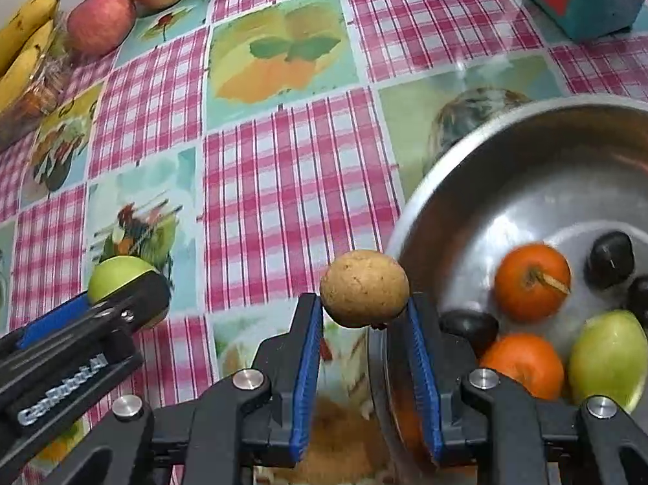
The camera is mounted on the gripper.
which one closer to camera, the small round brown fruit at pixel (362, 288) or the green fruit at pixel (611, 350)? The small round brown fruit, it seems.
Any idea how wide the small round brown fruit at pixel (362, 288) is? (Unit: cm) Approximately 2.6 cm.
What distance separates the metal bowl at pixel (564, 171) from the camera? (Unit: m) About 0.193 m from the camera.
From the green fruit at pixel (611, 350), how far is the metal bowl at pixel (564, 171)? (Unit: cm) Approximately 9.9 cm.
